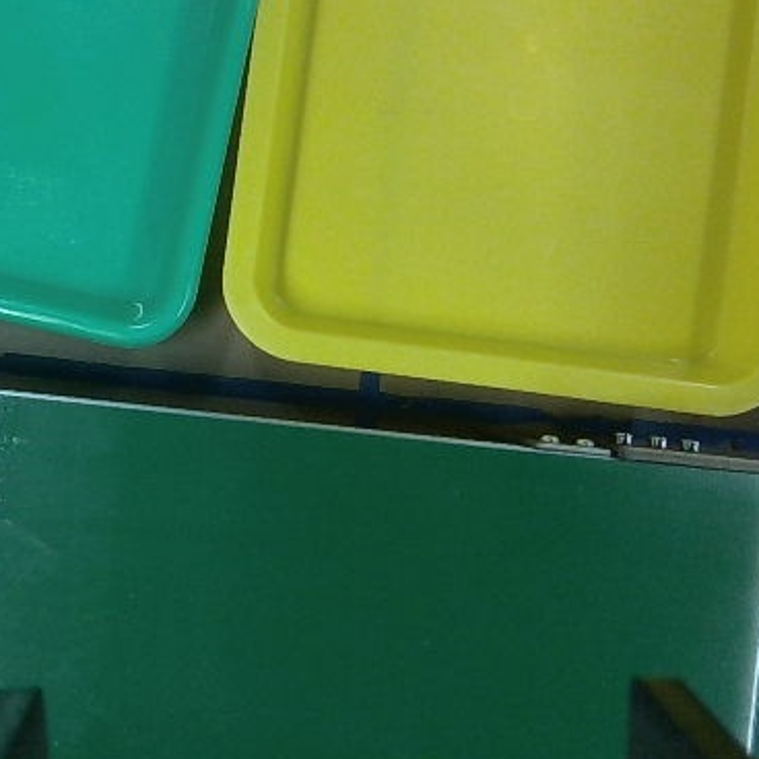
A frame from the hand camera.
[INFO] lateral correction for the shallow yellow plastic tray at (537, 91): right
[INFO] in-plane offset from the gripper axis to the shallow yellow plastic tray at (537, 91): right: 11.8 centimeters; up: 15.1 centimeters
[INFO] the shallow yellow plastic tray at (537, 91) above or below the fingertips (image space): above
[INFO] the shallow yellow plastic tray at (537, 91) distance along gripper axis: 31.4 centimeters
